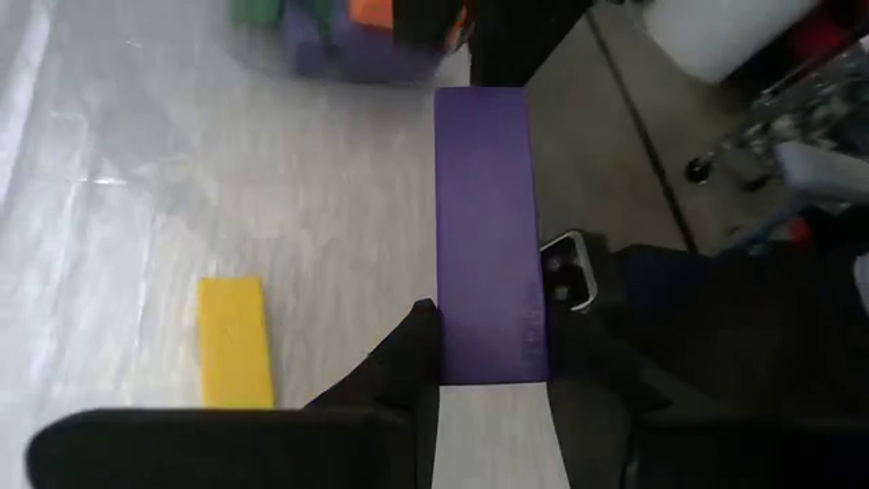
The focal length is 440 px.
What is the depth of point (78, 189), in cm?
19.1
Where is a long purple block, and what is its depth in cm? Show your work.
Pixel: (490, 232)
Edge pixels: (478, 89), (495, 382)
Span in pixels = sqrt((495 - 478)**2 + (382 - 89)**2) = 293 px
Real span ~ 7.5 cm
Distance from the camera = focal length * real span / span in pixels = 440 * 7.5 / 293 = 11.3 cm
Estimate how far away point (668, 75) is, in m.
2.602
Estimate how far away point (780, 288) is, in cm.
72.3
